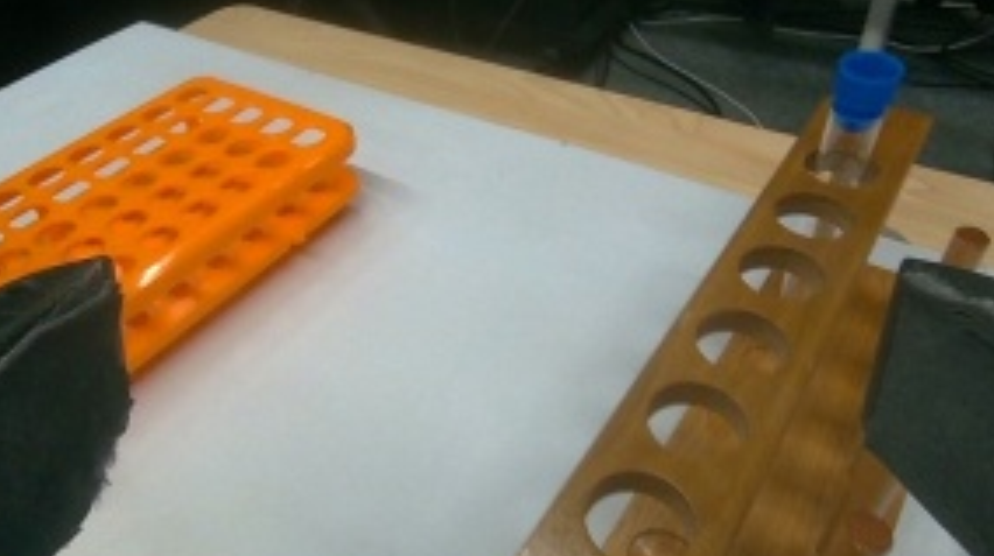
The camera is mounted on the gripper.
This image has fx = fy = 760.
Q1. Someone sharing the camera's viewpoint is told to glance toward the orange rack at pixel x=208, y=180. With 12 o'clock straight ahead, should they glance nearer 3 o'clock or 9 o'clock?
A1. 9 o'clock.

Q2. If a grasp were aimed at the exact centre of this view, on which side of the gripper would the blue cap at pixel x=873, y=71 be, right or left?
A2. Right.

